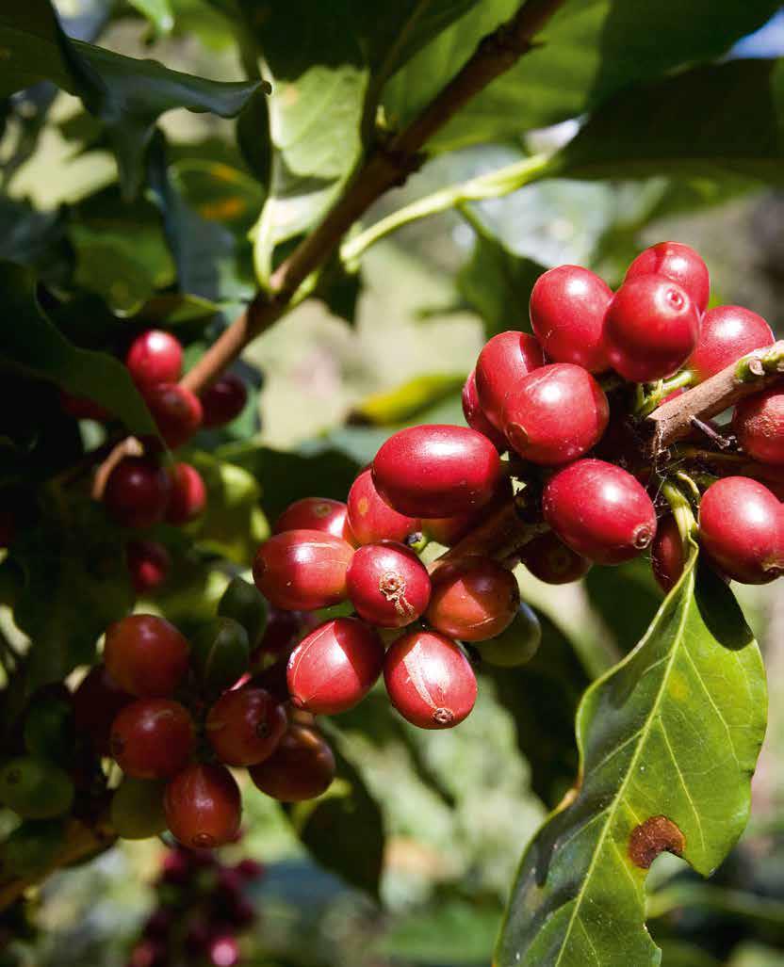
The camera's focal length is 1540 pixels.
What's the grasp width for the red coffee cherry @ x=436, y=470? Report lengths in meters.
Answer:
Roughly 0.012 m
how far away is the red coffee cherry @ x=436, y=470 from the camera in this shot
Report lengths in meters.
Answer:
Roughly 0.202 m
